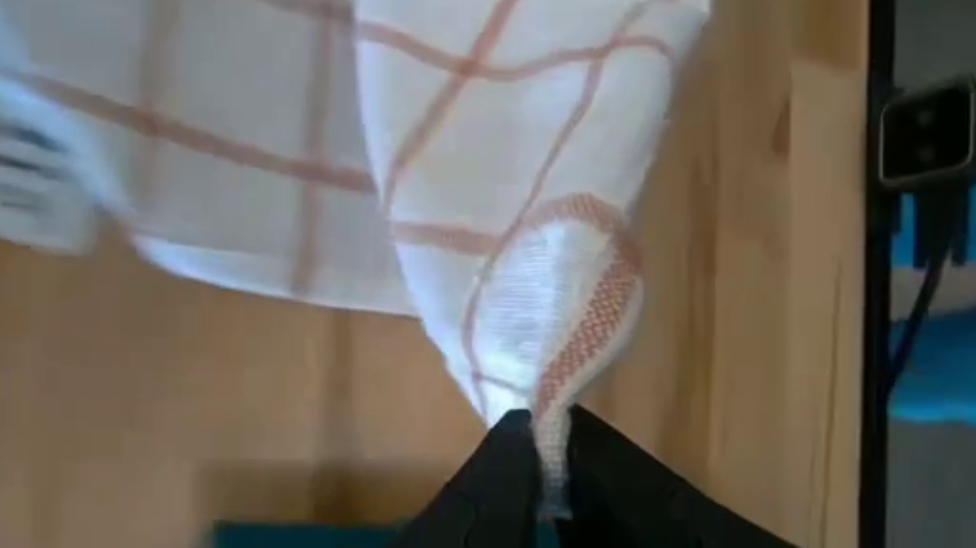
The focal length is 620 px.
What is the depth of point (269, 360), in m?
0.217
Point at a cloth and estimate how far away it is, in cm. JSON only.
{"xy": [446, 170], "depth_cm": 17.8}
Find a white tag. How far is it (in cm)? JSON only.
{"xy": [19, 200], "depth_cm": 19.1}
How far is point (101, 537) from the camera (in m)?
0.197
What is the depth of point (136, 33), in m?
0.198
